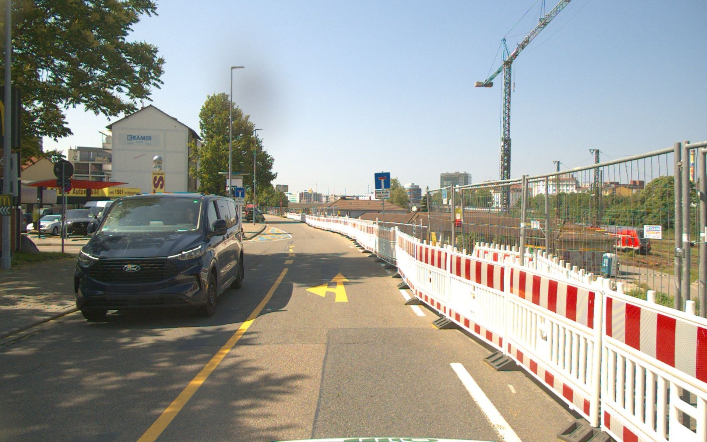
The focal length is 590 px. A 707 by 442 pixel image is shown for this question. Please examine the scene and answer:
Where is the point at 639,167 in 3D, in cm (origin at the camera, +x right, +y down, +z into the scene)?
(213, -36, 451)

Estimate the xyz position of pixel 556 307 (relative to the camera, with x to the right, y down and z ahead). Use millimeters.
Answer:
(1679, 732, 5062)

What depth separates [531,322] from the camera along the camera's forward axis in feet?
18.7

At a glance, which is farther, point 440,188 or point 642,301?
point 642,301

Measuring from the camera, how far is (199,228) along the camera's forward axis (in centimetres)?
990

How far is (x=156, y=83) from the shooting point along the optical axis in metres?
19.4

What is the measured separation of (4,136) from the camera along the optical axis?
14501 millimetres

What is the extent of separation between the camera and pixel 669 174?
13.6ft

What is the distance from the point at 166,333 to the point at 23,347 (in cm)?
172

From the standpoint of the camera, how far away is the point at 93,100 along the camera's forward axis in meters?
19.6

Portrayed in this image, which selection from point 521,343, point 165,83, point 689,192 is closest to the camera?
point 689,192

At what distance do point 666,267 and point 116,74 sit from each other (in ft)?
229

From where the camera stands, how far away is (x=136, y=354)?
675 centimetres

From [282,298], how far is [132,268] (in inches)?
124

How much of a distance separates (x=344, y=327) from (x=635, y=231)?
15.3 ft

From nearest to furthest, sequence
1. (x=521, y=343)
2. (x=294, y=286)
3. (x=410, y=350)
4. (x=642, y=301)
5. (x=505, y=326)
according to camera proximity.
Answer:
(x=521, y=343)
(x=505, y=326)
(x=410, y=350)
(x=294, y=286)
(x=642, y=301)

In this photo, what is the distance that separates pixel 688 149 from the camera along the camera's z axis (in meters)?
3.90

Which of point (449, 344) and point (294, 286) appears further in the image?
point (294, 286)

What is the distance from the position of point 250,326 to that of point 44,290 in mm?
5609

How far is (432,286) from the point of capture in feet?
30.8

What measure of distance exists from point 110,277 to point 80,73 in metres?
11.7

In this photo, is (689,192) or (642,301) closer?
(689,192)

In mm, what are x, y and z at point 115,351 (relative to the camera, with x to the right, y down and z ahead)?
(-2922, 1525, 7110)
